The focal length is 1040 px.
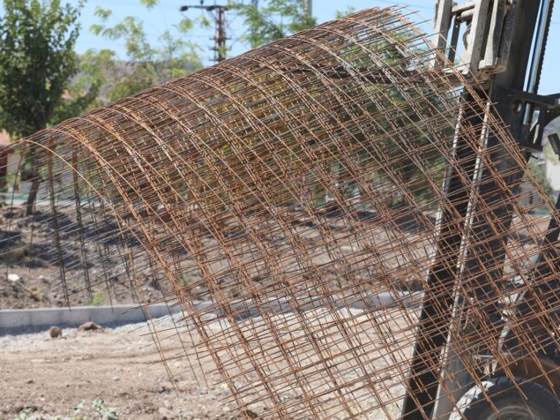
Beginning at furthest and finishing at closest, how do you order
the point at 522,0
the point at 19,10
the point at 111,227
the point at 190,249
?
the point at 19,10 → the point at 111,227 → the point at 522,0 → the point at 190,249

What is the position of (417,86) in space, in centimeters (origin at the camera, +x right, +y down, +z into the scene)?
(85, -76, 637)

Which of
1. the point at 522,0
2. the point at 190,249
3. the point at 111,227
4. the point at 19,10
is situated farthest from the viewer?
the point at 19,10

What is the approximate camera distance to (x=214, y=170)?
5.98 meters

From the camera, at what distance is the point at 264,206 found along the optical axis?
5.91 metres

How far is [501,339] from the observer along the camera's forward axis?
633 centimetres

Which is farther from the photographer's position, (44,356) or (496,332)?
(44,356)

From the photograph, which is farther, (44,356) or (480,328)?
(44,356)

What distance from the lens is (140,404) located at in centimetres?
896

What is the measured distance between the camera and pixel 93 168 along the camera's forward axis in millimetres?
7086

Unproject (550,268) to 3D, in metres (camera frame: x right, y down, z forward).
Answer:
(1.62, 0.35, 6.14)

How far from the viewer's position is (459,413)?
6.15 metres

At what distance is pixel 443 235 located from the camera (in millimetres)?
6346

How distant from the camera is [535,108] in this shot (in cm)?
692

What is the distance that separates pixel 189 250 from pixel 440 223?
1695 millimetres

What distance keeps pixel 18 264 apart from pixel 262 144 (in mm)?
11801

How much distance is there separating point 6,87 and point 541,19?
17563 mm

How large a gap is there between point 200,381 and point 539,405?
4.94 meters

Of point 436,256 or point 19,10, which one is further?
point 19,10

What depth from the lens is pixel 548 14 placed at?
271 inches

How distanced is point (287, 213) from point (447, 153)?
1.03 m

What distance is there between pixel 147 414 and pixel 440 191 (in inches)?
147

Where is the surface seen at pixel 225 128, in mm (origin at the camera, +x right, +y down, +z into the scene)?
(-324, -486, 6261)
